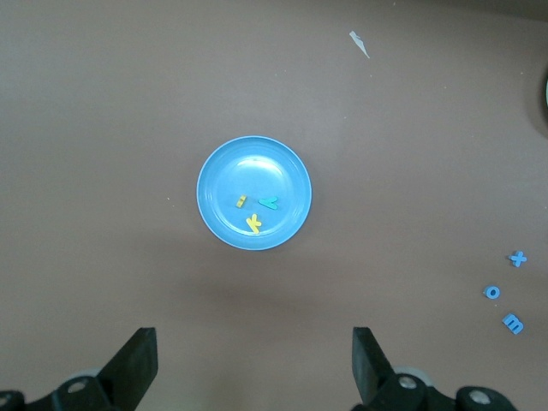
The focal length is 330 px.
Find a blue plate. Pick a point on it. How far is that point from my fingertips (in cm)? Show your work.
Where the fingertips would meet: at (255, 334), depth ≈ 16.4 cm
Blue plate: at (255, 167), depth ≈ 58.7 cm
Ahead = object depth − fingertip depth = 58.7 − 16.4 = 42.3 cm
Right of the fingertips ≈ -2.7 cm
Down from the fingertips ≈ -13.6 cm
Distance = √(ahead² + right² + down²) = √(42.3² + (-2.7)² + (-13.6)²) = 44.5 cm
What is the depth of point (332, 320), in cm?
62.6
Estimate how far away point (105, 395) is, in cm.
10.3
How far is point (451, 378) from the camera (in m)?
0.643
